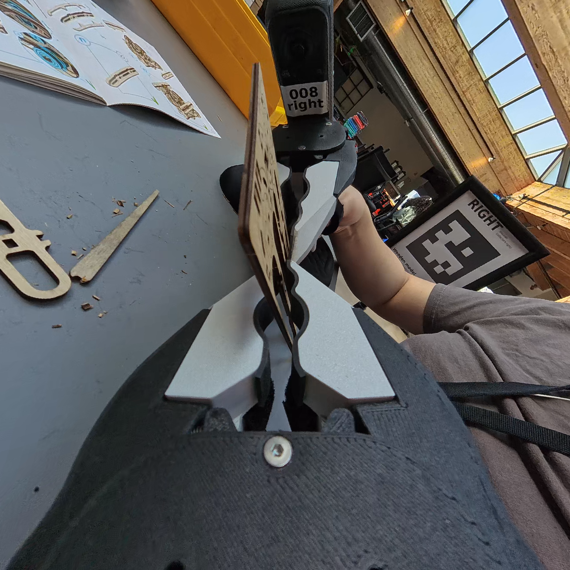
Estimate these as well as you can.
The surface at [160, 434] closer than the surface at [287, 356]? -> yes
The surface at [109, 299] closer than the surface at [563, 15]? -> yes
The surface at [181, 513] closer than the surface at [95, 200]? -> yes
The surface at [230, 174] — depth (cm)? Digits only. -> 25.8
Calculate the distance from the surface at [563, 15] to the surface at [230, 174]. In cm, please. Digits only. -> 480.3
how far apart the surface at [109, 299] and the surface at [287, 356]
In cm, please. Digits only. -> 12.9
